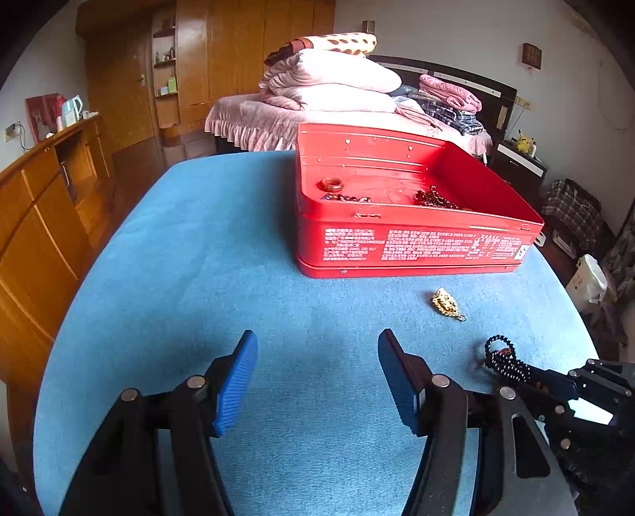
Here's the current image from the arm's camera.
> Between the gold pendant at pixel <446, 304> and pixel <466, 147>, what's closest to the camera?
The gold pendant at pixel <446, 304>.
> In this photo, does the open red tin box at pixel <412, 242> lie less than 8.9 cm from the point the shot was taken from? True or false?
False.
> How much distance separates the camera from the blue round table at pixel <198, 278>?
18.3 cm.
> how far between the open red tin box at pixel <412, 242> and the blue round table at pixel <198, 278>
16.9 cm.
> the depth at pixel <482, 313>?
17.0 cm.
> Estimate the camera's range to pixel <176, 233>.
22.1 cm.
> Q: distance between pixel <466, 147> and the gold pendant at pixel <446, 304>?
179.9 cm.
